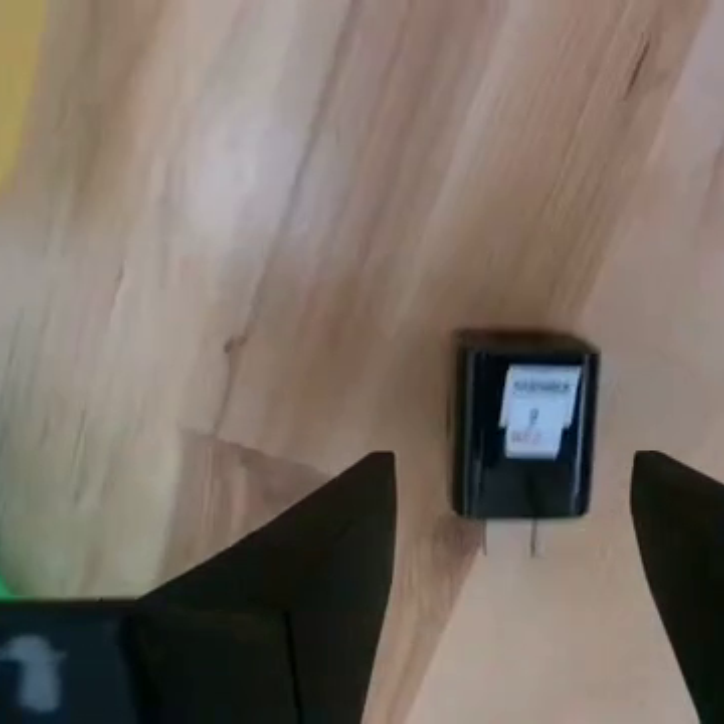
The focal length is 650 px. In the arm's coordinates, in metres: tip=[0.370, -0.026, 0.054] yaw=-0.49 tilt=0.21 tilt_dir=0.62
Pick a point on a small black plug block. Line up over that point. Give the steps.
Small black plug block: at (521, 427)
Spot straight below the gripper: (496, 438)
Gap right in the picture ≈ 0.004 m
Gap up in the picture ≈ 0.002 m
Picture right, in the arm's axes = (cos(yaw), sin(yaw)) = (cos(-0.49), sin(-0.49)) = (0.882, -0.471)
Picture up, in the arm's axes = (-sin(yaw), cos(yaw)) = (0.471, 0.882)
Move = gap right * picture right + gap up * picture up = 0.004 * (0.882, -0.471) + 0.002 * (0.471, 0.882) = (0.004, 0.000) m
New position = tip + move = (0.370, -0.026) + (0.004, 0.000) = (0.374, -0.026) m
Length of the move = sqrt(0.004^2 + 0.000^2) = 0.004 m
Already lined up (within 0.02 m)? 0.004 < 0.02, so yes
